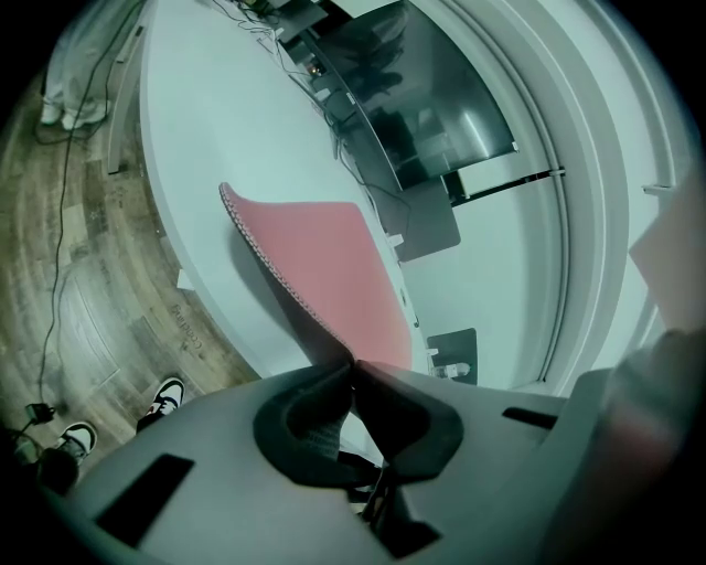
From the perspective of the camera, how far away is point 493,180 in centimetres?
61.3

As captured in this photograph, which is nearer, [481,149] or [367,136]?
[481,149]

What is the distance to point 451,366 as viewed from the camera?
0.720 meters

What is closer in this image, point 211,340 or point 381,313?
point 381,313

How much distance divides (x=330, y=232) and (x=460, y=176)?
2.691 ft

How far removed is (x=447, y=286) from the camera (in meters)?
0.905

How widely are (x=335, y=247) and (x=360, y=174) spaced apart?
1.446 feet

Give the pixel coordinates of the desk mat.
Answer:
[320, 269]

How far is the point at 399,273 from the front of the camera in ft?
2.146

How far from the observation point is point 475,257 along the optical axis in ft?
2.612

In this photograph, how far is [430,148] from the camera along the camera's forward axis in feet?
1.132

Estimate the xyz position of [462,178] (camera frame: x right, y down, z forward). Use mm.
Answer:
(537, -500, 661)

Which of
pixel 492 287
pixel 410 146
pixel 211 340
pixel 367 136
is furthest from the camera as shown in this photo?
pixel 492 287

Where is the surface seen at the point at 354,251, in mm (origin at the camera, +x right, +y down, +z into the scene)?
(3, -54, 306)

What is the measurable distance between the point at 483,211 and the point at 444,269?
1.238 ft

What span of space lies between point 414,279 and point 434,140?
2.364 feet

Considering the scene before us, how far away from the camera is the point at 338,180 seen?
0.360 m

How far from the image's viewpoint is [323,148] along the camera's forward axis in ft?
1.118
